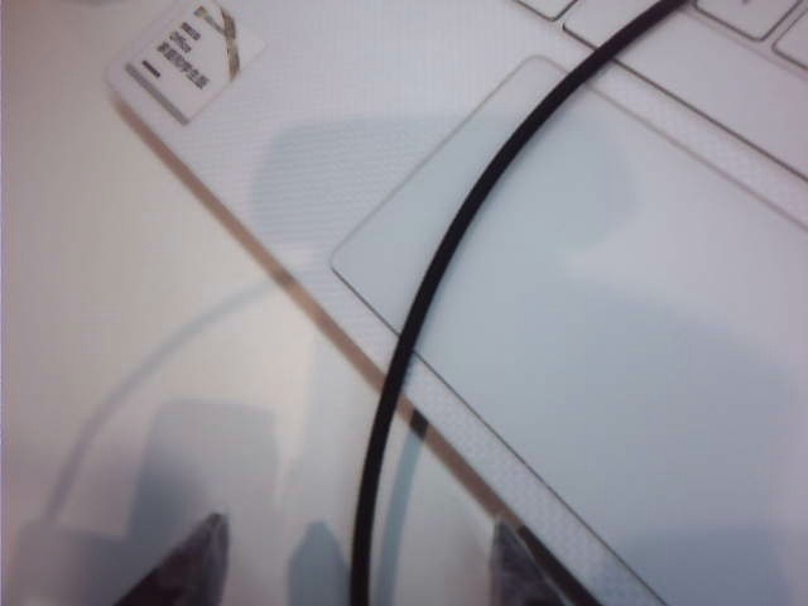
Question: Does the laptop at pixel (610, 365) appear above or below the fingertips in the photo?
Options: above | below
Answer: above

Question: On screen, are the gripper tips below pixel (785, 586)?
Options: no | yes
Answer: no

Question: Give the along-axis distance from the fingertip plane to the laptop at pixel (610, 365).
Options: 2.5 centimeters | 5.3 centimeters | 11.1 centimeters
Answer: 2.5 centimeters

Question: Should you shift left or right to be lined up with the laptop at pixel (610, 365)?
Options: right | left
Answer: right

